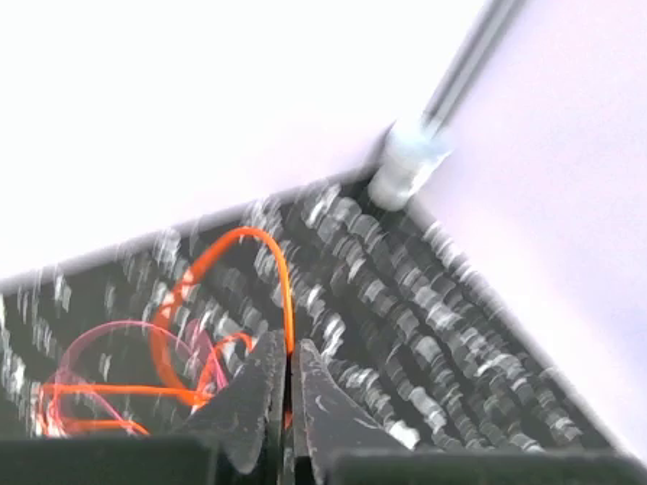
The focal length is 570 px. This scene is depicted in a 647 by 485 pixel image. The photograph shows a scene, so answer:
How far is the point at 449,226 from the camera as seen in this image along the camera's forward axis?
85.2 centimetres

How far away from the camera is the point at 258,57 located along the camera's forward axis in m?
0.554

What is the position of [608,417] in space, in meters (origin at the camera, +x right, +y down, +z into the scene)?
(0.370, 0.228, 0.729)

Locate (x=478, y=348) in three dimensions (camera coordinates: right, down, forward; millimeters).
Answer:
(200, 138, 732)

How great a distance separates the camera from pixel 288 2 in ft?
1.718

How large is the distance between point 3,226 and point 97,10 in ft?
0.764

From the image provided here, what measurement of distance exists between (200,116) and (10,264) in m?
0.249

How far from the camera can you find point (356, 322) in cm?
69.6

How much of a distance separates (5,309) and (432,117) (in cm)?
61.8

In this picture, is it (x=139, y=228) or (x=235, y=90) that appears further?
(x=139, y=228)

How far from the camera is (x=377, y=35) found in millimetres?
640

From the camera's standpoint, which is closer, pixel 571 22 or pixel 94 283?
pixel 94 283

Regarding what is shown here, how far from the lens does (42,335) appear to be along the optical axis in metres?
0.559

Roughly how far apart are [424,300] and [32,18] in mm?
547

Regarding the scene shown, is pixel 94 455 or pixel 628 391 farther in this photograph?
pixel 628 391

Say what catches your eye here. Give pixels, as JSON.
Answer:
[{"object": "thin orange cable", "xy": [287, 303]}]

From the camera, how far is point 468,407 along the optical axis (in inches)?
26.45

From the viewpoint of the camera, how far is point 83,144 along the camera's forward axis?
504 mm
